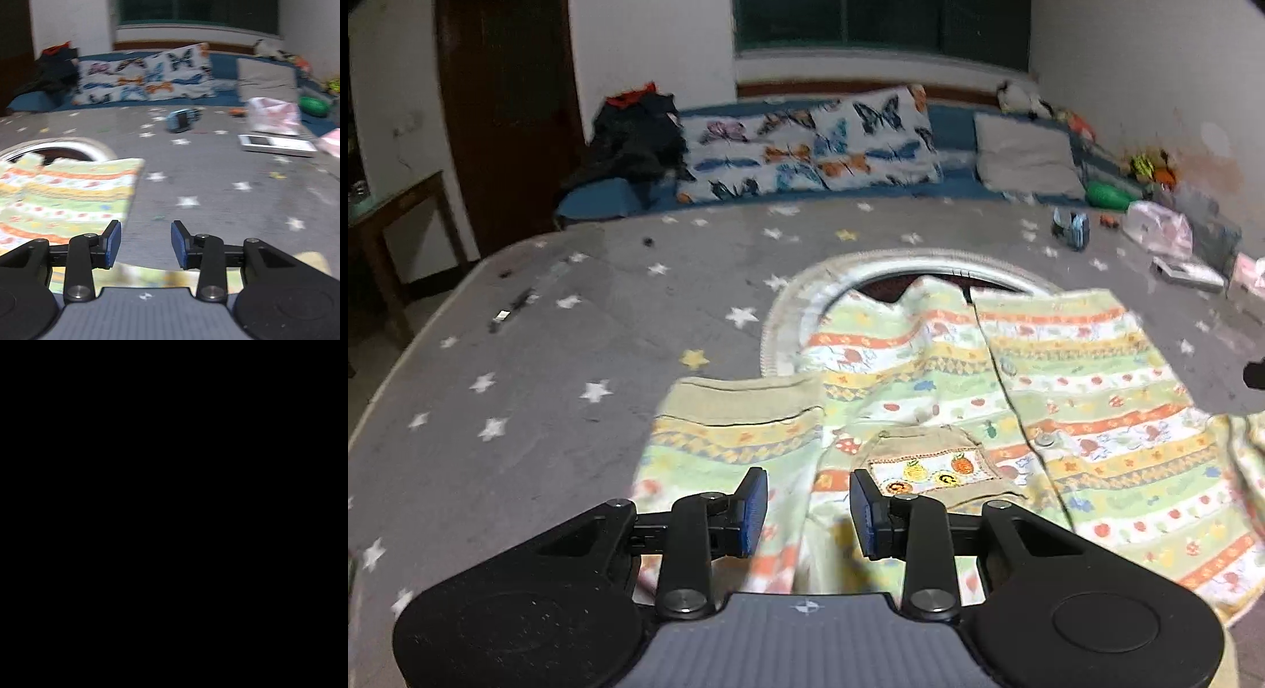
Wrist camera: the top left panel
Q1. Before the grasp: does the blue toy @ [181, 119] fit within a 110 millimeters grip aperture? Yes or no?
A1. yes

